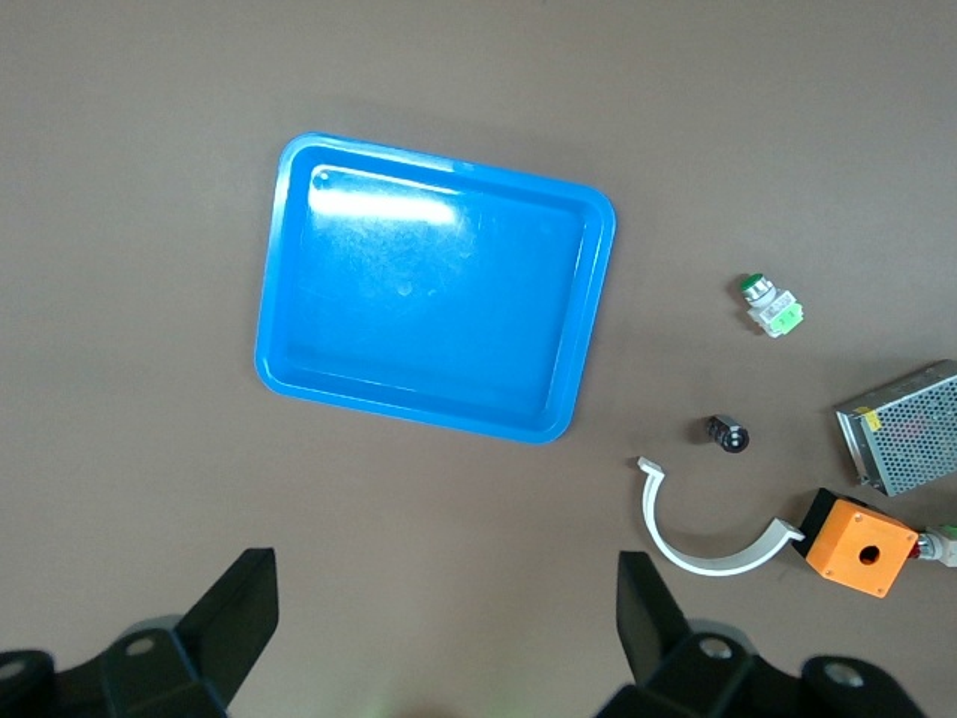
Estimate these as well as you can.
need width of the blue tray
I need it in centimetres.
=> 33.3
how far away is the blue tray from the camera in this shot
I need it in centimetres.
=> 60.4
